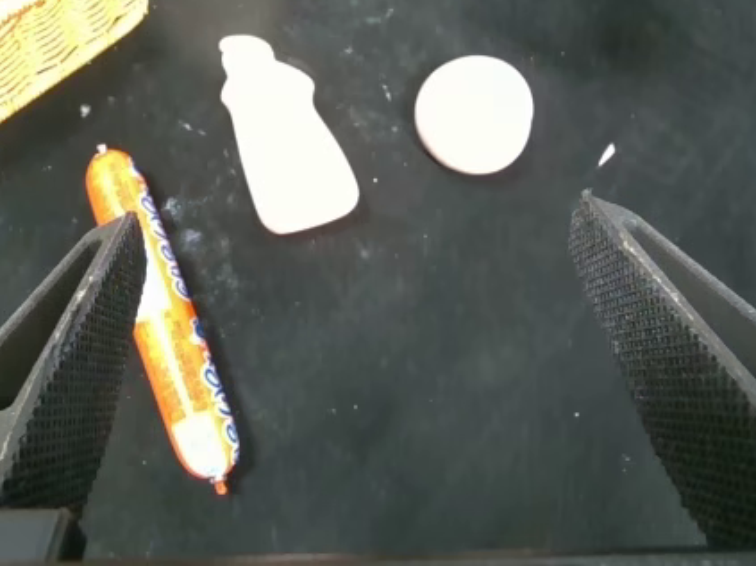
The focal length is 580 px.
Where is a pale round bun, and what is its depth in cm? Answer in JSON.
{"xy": [474, 99], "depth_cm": 32.7}
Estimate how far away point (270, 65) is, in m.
0.322
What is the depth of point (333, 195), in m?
0.299
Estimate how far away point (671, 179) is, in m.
0.371
